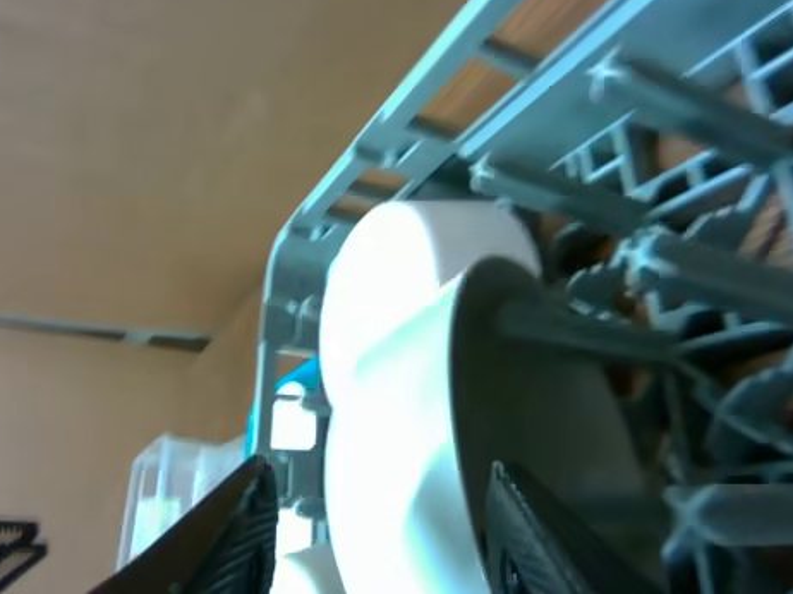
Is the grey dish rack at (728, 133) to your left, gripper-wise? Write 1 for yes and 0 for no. 0
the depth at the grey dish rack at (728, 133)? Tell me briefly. About 15.5 centimetres.
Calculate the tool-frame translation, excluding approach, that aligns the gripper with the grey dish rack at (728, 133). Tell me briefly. You'd move 9.7 centimetres right and 4.5 centimetres up.
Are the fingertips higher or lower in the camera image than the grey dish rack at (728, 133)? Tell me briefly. The fingertips are lower in the camera image.
